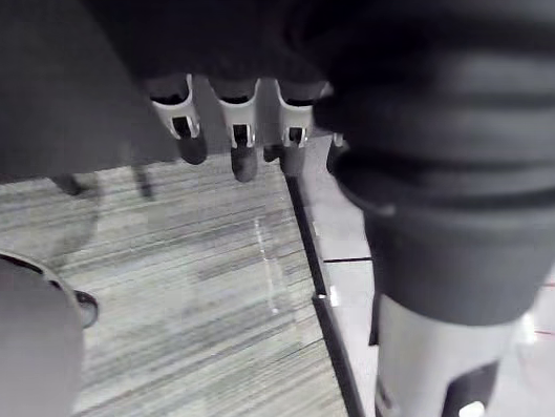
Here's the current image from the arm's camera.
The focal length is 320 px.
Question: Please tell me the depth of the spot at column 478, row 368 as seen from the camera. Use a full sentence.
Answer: The spot at column 478, row 368 sits 7.7 cm from the camera.

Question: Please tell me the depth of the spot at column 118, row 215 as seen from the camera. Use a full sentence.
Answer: The spot at column 118, row 215 sits 65.2 cm from the camera.

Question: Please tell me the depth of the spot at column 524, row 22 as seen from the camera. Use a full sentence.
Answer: The spot at column 524, row 22 sits 4.4 cm from the camera.

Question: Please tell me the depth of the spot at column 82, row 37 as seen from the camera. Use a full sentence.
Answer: The spot at column 82, row 37 sits 15.5 cm from the camera.

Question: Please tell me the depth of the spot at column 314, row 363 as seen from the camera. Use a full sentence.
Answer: The spot at column 314, row 363 sits 80.7 cm from the camera.

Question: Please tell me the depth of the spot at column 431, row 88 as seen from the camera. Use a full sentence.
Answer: The spot at column 431, row 88 sits 5.0 cm from the camera.

